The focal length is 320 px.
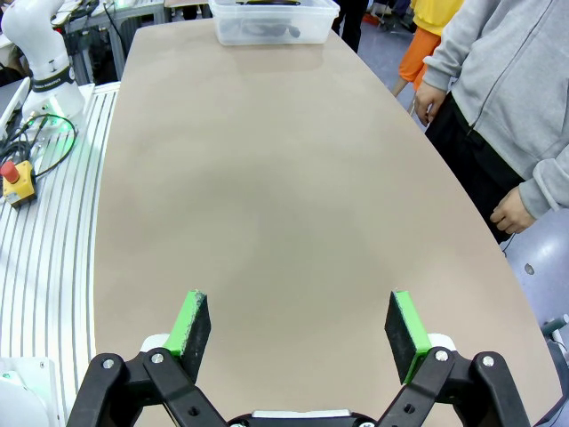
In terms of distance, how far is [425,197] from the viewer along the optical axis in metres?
0.487

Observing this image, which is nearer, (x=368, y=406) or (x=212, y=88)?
(x=368, y=406)

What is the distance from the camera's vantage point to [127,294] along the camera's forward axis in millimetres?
343

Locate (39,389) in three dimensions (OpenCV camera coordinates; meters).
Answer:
(-0.401, 0.268, 0.351)

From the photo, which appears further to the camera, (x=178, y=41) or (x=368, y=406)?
(x=178, y=41)

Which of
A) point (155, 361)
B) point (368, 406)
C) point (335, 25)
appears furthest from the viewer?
point (335, 25)

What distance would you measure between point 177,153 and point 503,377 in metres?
0.501

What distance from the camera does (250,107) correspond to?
0.570 metres

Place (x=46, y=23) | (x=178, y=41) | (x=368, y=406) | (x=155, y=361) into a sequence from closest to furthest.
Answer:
(x=155, y=361) < (x=368, y=406) < (x=46, y=23) < (x=178, y=41)

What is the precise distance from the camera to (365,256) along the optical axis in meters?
0.412

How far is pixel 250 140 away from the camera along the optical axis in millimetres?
516

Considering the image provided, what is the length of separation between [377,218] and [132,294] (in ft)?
1.133

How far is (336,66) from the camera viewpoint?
0.709 m

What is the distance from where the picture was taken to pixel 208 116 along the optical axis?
544mm

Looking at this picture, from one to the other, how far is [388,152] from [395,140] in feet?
0.153

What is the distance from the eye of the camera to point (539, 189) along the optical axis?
498 millimetres

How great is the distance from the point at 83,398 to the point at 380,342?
33.6 cm

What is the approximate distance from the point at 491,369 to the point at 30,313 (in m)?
0.650

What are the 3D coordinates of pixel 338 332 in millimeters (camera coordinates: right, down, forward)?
(59, 125, 349)

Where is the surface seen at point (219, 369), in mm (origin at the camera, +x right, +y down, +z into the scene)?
(-72, 155, 310)

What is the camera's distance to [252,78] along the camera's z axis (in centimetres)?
63.2

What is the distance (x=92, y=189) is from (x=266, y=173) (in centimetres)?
41.5

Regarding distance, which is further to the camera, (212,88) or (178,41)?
(178,41)
